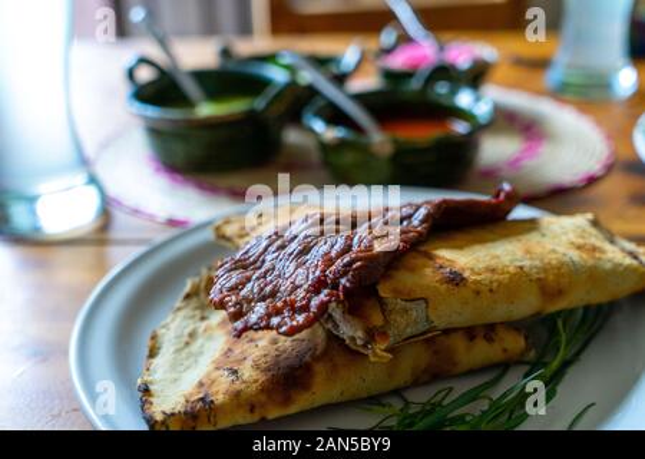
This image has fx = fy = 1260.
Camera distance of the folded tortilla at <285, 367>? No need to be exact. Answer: 53 cm
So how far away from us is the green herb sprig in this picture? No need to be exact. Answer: 53 cm
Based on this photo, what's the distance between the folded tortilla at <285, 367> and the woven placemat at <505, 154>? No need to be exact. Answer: 33 cm
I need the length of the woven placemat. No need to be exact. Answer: 32 cm
